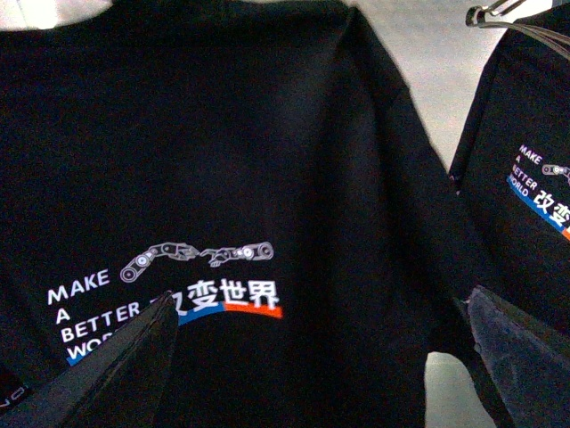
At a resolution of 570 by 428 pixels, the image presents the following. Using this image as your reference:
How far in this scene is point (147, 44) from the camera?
0.235 m

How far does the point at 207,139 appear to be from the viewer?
277mm

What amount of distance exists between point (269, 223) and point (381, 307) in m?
0.127

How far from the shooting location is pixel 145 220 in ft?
0.990

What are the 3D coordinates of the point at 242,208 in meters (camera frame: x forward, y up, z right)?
(0.309, 0.009, -0.037)

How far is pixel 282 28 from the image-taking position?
0.244 metres

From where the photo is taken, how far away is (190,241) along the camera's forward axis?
1.035 ft

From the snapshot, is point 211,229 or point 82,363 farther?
point 211,229

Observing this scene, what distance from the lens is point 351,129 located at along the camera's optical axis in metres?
0.274

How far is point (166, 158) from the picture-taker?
28.0cm

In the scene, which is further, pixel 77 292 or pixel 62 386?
pixel 77 292

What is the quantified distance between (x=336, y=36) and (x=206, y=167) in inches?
5.46

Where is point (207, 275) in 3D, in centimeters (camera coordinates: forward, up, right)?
(31.9, -5.1, -7.0)

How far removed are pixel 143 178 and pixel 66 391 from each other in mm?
241

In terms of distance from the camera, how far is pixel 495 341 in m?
0.089

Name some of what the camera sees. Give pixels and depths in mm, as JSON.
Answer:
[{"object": "printed chest", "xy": [213, 294], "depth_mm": 318}]

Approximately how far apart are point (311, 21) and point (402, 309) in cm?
25.4
